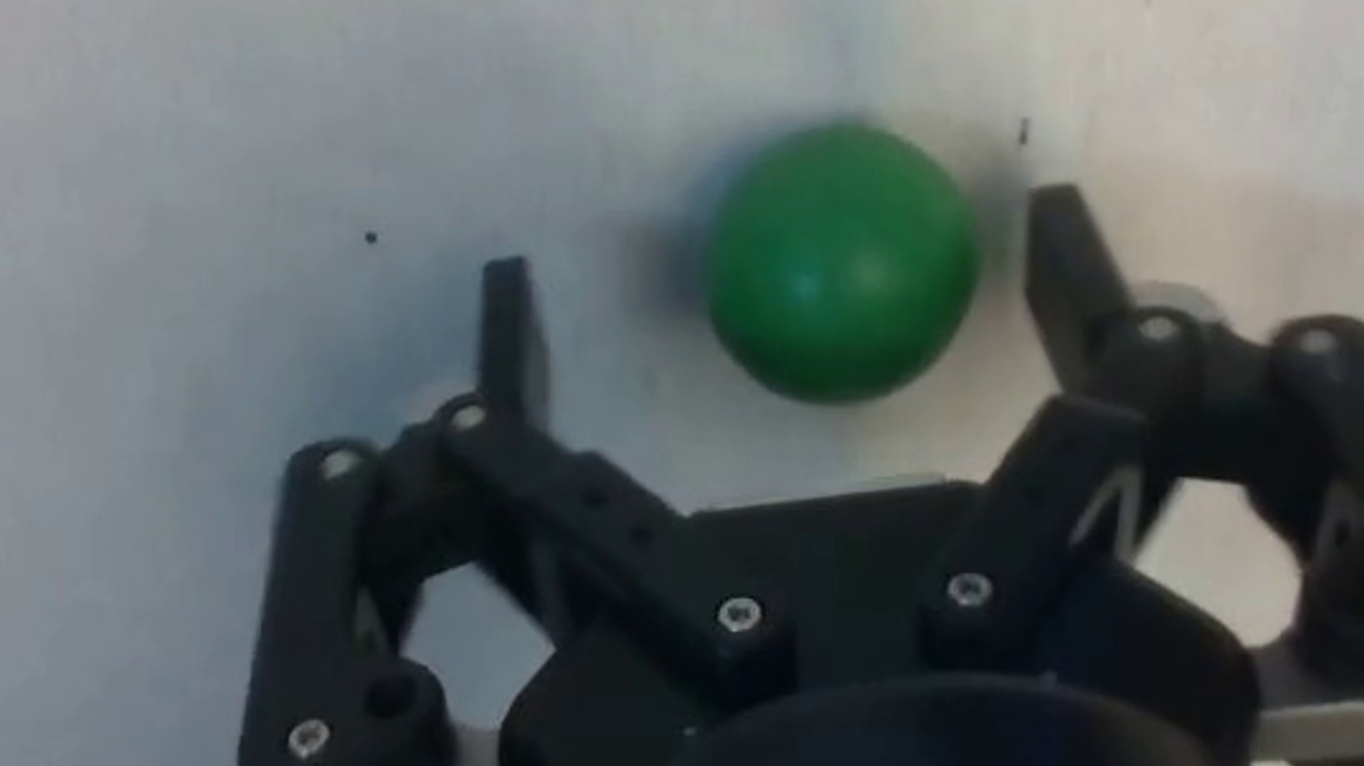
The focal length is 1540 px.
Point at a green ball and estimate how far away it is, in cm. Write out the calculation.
Pixel: (840, 242)
Endpoints: (741, 363), (940, 164)
Size in pixels = sqrt((940 - 741)^2 + (363 - 164)^2) = 281 px
Actual size ≈ 4.4 cm
Depth = focal length * actual size / size in pixels = 1540 * 4.4 / 281 = 24.1 cm
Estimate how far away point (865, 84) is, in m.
0.251
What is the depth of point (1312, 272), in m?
0.270
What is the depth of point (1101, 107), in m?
0.252
